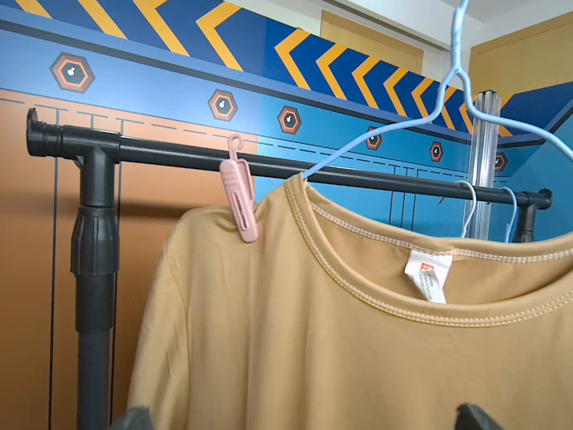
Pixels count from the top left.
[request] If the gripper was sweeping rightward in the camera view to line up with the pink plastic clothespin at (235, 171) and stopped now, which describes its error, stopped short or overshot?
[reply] overshot
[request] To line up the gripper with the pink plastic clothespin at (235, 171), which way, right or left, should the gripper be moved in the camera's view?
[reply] left
